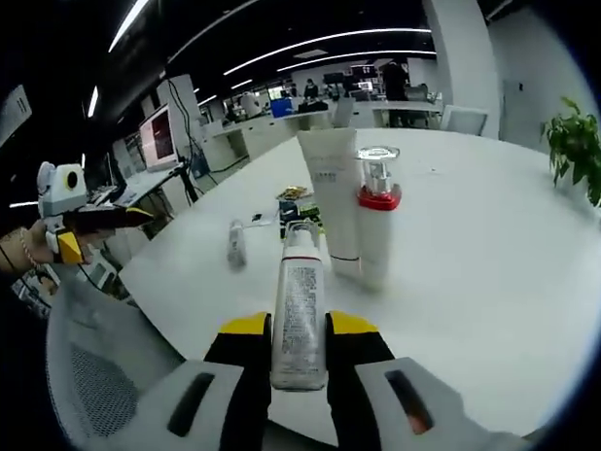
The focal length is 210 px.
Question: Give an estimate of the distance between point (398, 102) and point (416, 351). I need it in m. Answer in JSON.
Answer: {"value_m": 3.298}

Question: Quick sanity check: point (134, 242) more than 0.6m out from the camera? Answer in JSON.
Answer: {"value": true}

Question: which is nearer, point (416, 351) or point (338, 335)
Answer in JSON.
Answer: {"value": "point (338, 335)"}

